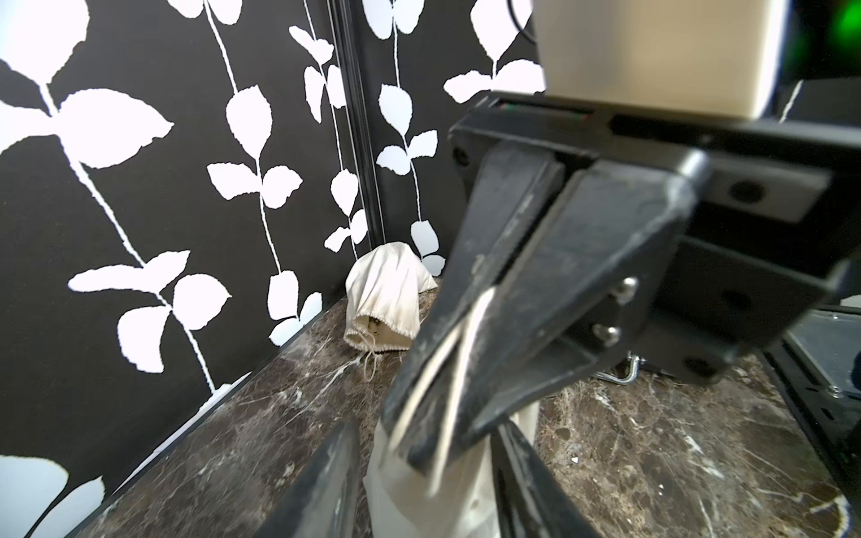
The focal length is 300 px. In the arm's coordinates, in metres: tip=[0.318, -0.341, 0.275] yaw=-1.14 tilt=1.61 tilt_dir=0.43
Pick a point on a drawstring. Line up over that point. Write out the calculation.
Drawstring: at (466, 360)
Going straight down, the gripper lands: below the picture
Gap right in the picture ≈ 0.013 m
Gap up in the picture ≈ -0.014 m, after correcting for the viewing angle (in raw pixels, the point is above the landing spot)
Picture right, in the arm's axes = (cos(yaw), sin(yaw)) = (cos(-1.14), sin(-1.14)) = (0.418, -0.909)
Picture up, in the arm's axes = (-sin(yaw), cos(yaw)) = (0.909, 0.418)
Move = gap right * picture right + gap up * picture up = 0.013 * (0.418, -0.909) + (-0.014) * (0.909, 0.418) = (-0.007, -0.018) m
Target = tip + move = (0.318, -0.341) + (-0.007, -0.018) = (0.311, -0.359) m
Length of the move = sqrt((-0.007)^2 + (-0.018)^2) = 0.019 m
Lined up before the move (within 0.02 m)? 0.019 < 0.02, so yes
